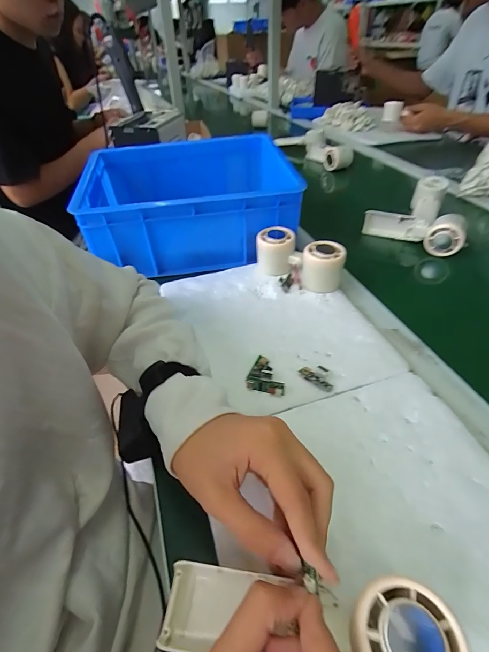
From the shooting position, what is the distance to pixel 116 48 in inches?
28.01

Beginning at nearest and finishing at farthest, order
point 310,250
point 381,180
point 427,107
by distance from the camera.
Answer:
1. point 310,250
2. point 381,180
3. point 427,107

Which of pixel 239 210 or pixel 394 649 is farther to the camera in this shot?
pixel 239 210

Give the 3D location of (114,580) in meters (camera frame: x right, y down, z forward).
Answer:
(-0.118, 0.230, 0.301)

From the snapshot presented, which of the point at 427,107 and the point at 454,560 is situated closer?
the point at 454,560

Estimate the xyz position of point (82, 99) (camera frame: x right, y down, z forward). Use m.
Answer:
(-0.857, -1.200, 1.759)

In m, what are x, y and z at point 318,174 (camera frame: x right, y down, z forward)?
(0.211, -0.433, 0.952)

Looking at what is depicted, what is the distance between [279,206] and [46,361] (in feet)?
1.224

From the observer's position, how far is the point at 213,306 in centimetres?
46.5

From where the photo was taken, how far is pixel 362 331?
0.413 meters

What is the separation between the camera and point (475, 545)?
9.72 inches

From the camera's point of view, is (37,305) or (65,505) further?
(65,505)

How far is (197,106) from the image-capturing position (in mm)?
2114

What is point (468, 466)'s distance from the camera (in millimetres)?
289

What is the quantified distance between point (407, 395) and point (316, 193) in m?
0.775

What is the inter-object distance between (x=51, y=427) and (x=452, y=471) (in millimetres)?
345

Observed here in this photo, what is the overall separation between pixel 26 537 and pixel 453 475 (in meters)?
0.342

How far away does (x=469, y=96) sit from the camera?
112.9 cm

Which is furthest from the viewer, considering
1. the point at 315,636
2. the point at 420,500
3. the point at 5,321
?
the point at 420,500

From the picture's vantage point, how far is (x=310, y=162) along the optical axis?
0.976 metres

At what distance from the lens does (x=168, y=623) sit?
0.201 meters

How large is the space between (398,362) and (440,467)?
0.393 feet

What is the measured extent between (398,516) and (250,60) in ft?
7.397
